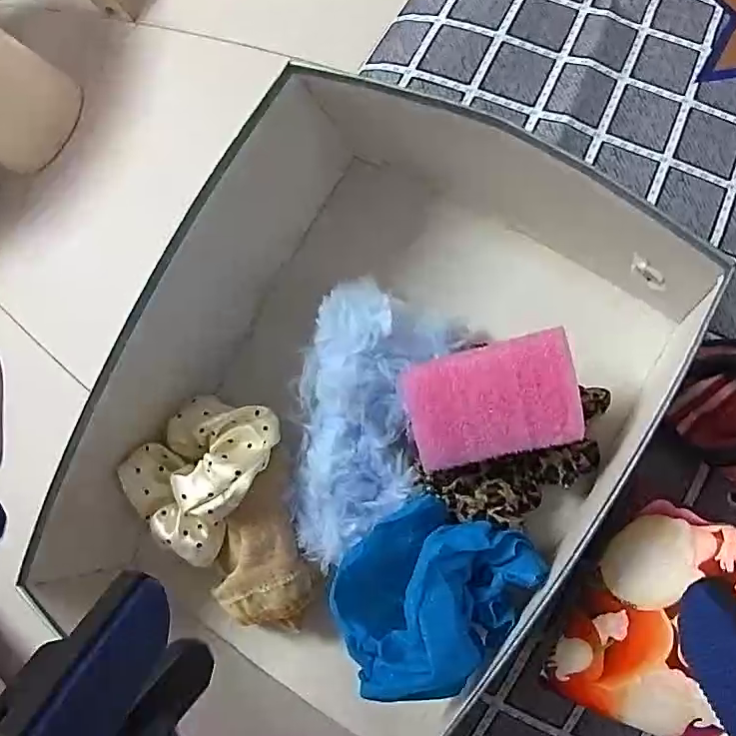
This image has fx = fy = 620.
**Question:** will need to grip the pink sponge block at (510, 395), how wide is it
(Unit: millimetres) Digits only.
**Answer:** 43

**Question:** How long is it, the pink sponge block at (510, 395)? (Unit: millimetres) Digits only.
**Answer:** 68

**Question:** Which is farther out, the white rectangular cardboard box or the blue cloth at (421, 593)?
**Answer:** white rectangular cardboard box

